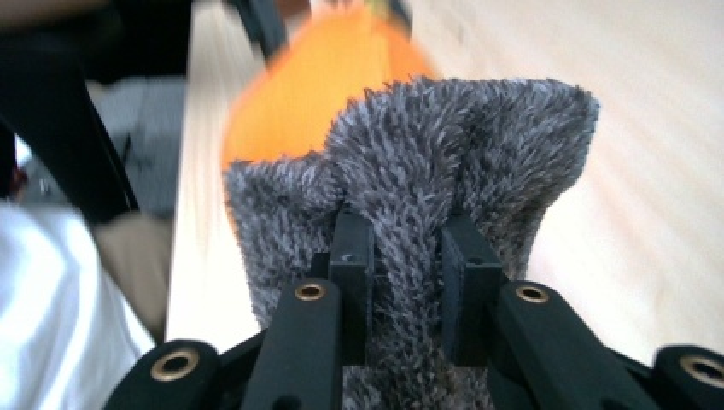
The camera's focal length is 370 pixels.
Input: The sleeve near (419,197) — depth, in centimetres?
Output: It's 8.5 centimetres away.
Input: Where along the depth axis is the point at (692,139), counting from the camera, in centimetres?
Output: 25.1 centimetres, roughly.
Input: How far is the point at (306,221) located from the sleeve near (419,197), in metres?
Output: Looks like 0.029 metres.
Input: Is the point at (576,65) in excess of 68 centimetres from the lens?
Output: No.
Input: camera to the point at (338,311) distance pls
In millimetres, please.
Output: Roughly 64 millimetres from the viewpoint.
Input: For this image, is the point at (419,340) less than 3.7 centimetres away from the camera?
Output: No.
